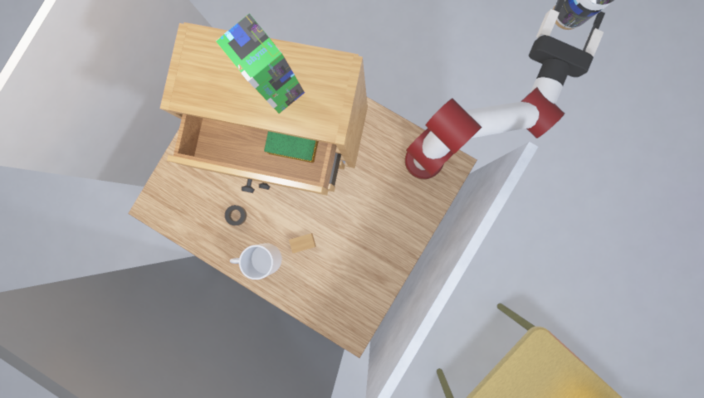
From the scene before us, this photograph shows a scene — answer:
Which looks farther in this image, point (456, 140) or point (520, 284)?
point (520, 284)

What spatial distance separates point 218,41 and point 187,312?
99.0cm

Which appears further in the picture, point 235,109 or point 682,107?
point 682,107

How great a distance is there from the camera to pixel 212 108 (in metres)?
0.857

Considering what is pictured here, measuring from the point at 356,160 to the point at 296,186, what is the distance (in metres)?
0.377

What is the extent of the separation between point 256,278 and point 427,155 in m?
0.517

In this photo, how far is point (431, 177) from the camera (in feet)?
3.868

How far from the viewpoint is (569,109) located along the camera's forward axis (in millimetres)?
1923

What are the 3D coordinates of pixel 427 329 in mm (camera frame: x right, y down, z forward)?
(148, 255, 871)

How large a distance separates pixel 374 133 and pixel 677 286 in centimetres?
155.0

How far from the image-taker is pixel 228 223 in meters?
1.203

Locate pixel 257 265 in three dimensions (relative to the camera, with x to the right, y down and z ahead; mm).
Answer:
(-255, 181, 1207)

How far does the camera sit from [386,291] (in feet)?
3.892

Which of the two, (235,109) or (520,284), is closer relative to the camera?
(235,109)

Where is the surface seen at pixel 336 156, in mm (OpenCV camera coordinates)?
(-34, -95, 994)

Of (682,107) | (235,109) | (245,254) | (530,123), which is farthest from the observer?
(682,107)

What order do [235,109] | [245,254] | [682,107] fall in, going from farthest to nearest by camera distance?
1. [682,107]
2. [245,254]
3. [235,109]

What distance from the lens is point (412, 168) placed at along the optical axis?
1.163m

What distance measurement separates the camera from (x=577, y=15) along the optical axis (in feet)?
3.247

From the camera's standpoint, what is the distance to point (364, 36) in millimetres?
1994

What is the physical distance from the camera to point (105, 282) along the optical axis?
1269 millimetres

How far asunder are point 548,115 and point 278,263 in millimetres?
737

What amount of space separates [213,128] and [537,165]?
145.1 centimetres
